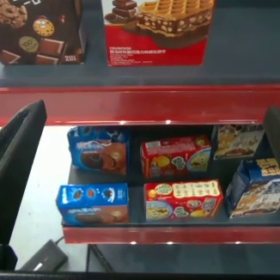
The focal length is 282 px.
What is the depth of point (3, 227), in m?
0.088
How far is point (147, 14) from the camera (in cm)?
23.0
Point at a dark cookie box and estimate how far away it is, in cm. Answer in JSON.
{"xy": [25, 14], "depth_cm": 22.7}
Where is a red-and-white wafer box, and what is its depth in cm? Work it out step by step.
Location: (158, 14)
Endpoints: (103, 18), (211, 18)
Span in the image = 211 - 103 = 108 px
Actual span ≈ 9.1 cm
Distance = focal length * actual span / span in the image = 282 * 9.1 / 108 = 23.8 cm
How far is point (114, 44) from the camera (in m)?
0.251
